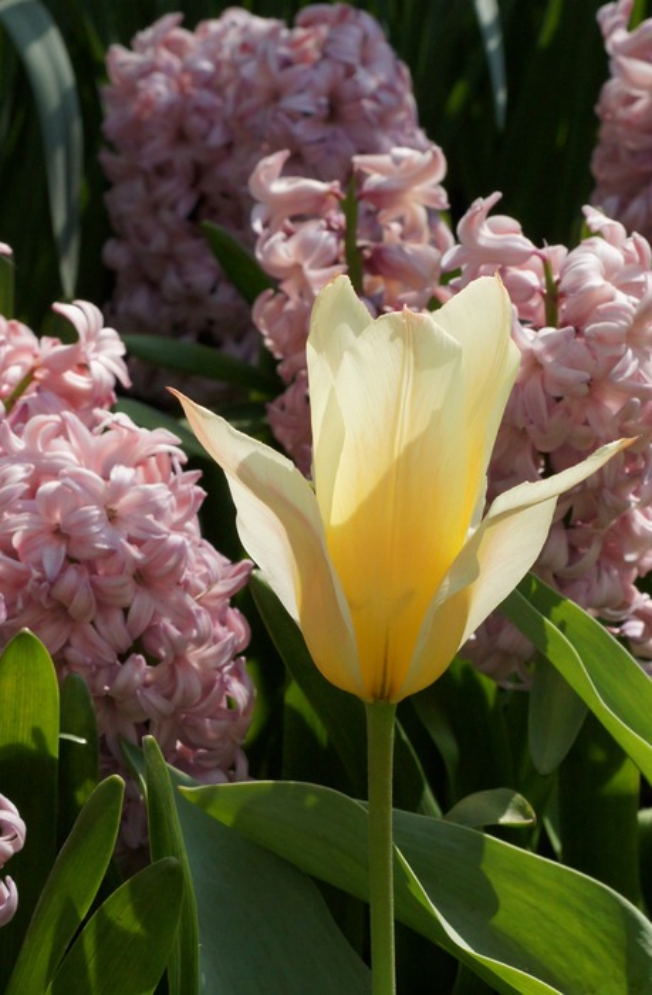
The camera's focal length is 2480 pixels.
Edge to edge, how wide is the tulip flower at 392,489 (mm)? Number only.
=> 71
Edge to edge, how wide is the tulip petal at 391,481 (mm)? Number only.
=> 27
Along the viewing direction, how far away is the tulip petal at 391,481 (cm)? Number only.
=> 45.0
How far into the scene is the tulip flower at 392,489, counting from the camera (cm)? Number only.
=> 45.0
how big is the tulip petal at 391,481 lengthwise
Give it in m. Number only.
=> 0.069
